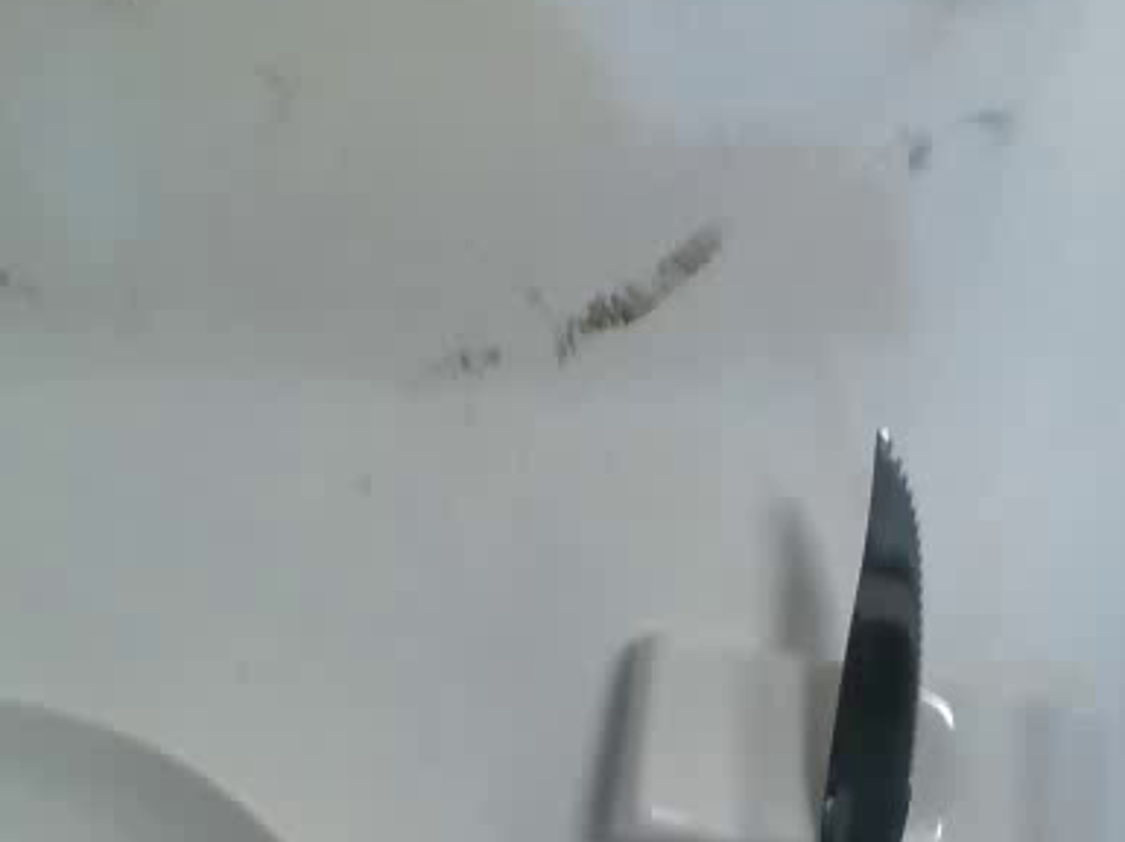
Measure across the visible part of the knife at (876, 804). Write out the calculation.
Physical size ≈ 1.6 cm
Edge pixels: (826, 798), (907, 808)
Size in pixels = √((907 - 826)² + (808 - 798)²) = 82 px
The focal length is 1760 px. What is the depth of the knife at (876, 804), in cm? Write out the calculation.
Distance from the camera = focal length × physical size / size in pixels = 1760 × 1.6 / 82 = 34.3 cm
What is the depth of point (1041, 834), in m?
0.347
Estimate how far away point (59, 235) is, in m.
0.353
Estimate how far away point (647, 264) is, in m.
0.370
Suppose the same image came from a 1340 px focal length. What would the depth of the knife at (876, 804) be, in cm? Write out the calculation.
Distance from the camera = focal length × physical size / size in pixels = 1340 × 1.6 / 82 = 26.1 cm
